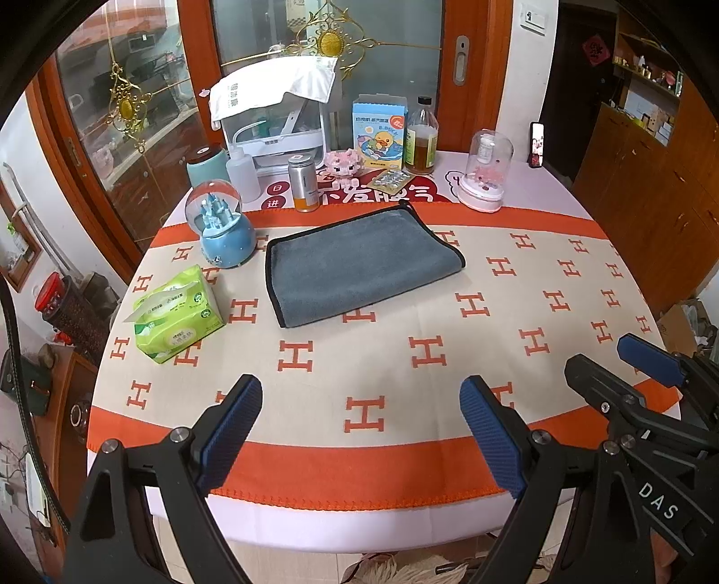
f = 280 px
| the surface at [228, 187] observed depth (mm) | 376 |
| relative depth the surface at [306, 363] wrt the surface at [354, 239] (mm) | -115 |
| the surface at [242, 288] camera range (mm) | 424 |
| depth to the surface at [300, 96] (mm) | 440 |
